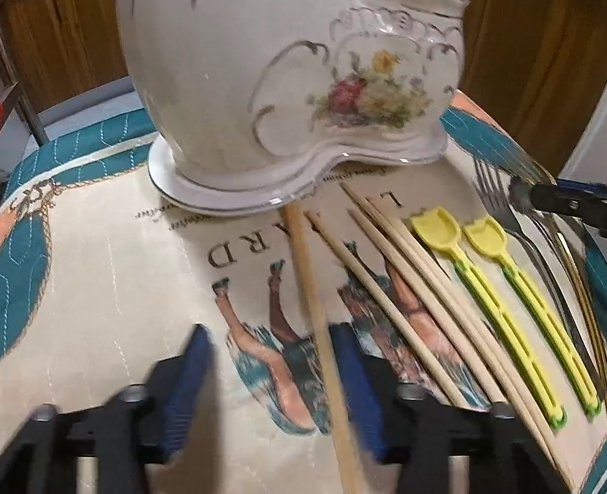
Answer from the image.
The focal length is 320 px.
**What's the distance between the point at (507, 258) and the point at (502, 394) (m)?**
0.074 m

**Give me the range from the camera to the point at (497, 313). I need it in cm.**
13.1 cm

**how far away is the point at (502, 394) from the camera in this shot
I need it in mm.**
114 mm

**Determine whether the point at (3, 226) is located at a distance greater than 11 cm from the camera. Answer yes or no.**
yes

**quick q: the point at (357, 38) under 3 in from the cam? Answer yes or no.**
no

